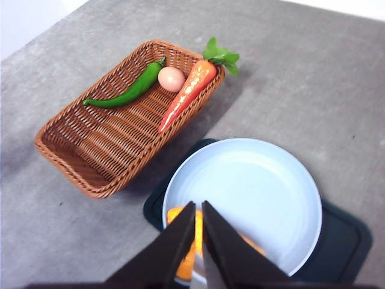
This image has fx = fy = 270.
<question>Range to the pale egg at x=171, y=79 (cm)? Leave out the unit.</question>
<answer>47.4</answer>
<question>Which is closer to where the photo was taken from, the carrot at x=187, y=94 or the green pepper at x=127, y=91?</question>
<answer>carrot</answer>
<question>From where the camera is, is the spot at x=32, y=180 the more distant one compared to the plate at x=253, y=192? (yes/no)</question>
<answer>yes</answer>
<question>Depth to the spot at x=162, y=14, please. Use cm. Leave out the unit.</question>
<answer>69.3</answer>
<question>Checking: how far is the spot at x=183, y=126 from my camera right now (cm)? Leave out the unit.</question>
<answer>43.3</answer>
